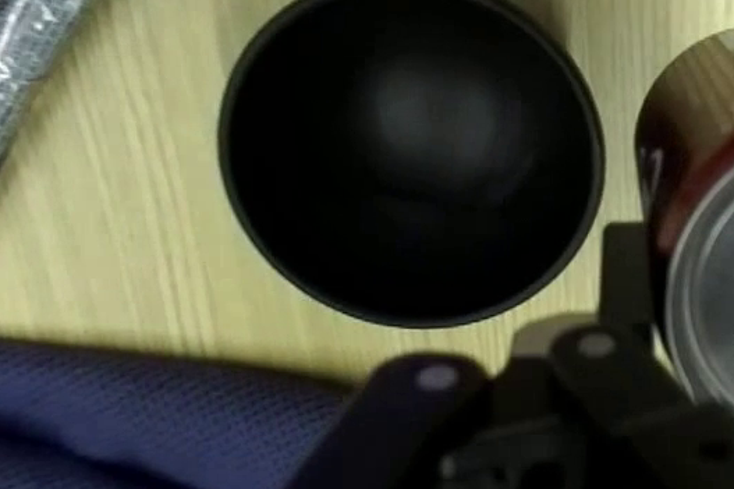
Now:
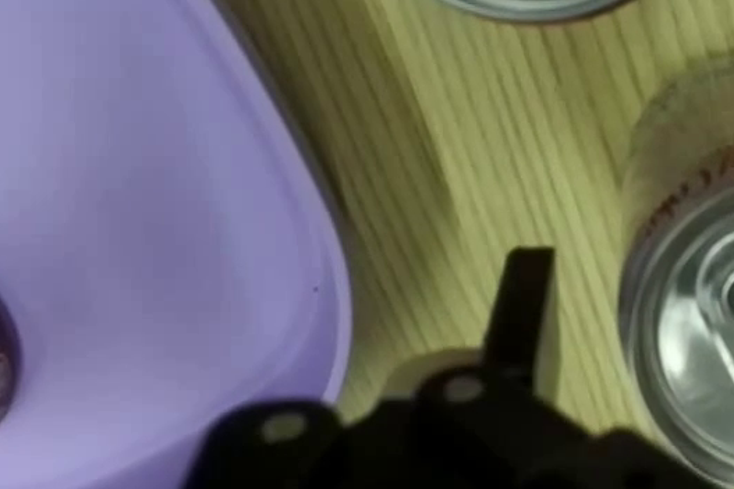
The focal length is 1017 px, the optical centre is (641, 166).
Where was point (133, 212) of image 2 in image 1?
out of view
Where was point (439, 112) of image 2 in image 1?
out of view
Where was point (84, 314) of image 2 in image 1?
out of view
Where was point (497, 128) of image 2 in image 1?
out of view
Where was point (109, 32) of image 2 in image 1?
out of view
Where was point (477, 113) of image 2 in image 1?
out of view
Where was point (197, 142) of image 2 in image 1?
out of view
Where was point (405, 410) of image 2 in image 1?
on the gripper
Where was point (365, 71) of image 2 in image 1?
out of view
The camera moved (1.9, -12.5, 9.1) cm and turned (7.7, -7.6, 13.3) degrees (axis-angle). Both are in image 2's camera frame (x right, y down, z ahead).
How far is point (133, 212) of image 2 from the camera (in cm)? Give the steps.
In image 1: out of view, so can't triangulate
Depth ≈ 25.4 cm
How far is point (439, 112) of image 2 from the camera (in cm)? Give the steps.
In image 1: out of view, so can't triangulate
Depth ≈ 25.2 cm
